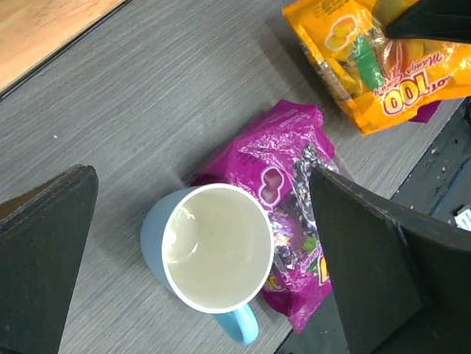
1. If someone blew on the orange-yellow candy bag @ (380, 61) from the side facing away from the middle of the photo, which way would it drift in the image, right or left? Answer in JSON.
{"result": "left"}
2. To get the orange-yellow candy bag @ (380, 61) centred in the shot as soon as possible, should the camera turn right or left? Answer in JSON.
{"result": "right"}
